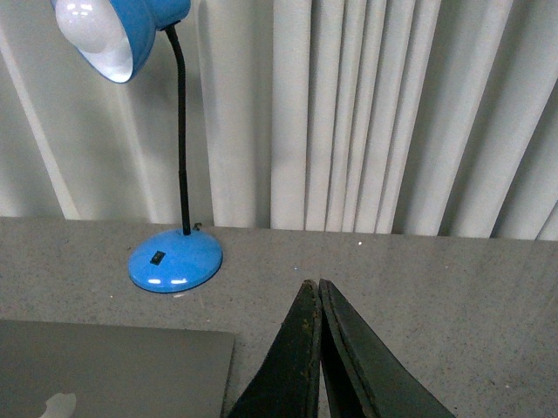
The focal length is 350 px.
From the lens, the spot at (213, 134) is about 523 millimetres away.
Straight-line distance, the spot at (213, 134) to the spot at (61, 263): 303 millimetres.
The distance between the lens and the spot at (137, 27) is 324 millimetres.
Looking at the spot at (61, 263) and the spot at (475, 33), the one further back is the spot at (61, 263).
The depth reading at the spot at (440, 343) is 408 millimetres.
